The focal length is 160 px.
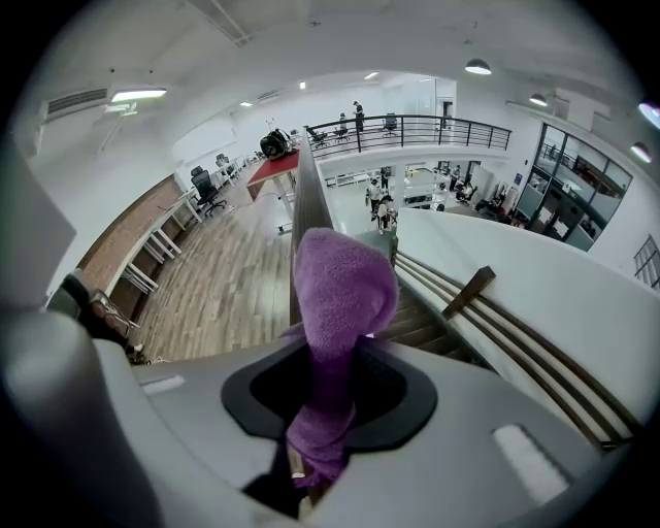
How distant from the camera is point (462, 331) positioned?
5.294 feet

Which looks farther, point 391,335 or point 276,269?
point 391,335

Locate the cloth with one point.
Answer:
(339, 289)

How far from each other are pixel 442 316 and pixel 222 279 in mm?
3161

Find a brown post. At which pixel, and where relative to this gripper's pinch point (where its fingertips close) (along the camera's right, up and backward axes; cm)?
[469, 291], offset (152.1, -29.6, -125.3)

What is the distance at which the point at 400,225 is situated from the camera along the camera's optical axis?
312.1cm

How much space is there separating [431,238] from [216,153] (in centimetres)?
754.5

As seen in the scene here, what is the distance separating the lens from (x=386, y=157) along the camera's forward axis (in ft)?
11.772

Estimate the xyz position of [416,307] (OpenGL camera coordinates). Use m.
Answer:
(1.445, -0.830, -2.415)

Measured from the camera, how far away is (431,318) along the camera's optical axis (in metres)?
2.094

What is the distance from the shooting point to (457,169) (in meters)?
5.760

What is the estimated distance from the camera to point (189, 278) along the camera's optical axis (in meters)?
1.842

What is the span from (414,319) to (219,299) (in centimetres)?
271.5

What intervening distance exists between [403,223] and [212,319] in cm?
343.4

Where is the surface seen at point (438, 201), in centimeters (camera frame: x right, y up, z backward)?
(409.2, 222.6, -506.5)

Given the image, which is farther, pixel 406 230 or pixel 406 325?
pixel 406 230

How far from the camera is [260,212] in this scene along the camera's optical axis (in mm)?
2620

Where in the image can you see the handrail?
[308,201]

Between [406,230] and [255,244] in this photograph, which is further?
[406,230]

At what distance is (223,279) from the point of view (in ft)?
5.522
